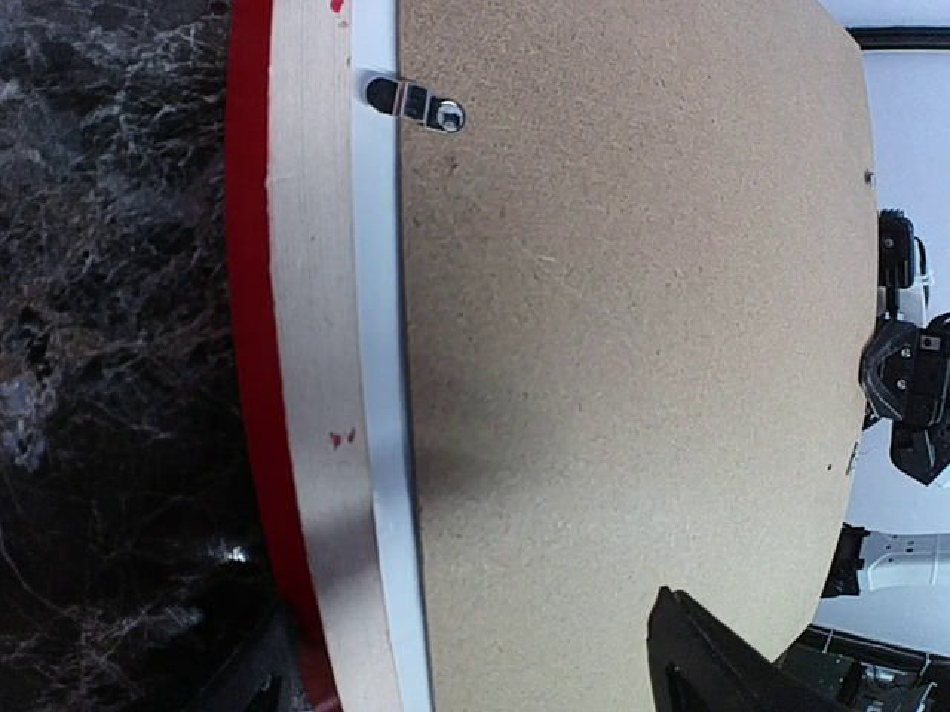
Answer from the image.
(1) Find a metal turn clip. Give the pixel, then the depth in cm. Not visible? Then just say NOT_FOUND.
Solution: 414,104, 9.2cm
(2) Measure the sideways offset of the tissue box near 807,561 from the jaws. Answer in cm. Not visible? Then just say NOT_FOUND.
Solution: NOT_FOUND
(3) What's the left-right and up-down distance between where the gripper is pointing and the white mat strip near 385,384 in cm? Not visible? Then just say NOT_FOUND.
Solution: Left 1.7cm, up 4.3cm
